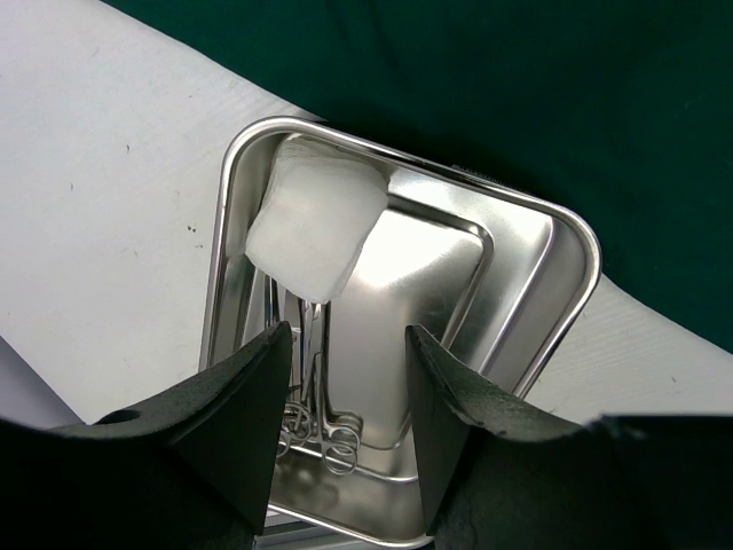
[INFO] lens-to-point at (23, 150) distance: 9.6 in
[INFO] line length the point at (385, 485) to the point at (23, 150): 11.9 in
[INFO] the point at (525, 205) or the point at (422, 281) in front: the point at (525, 205)
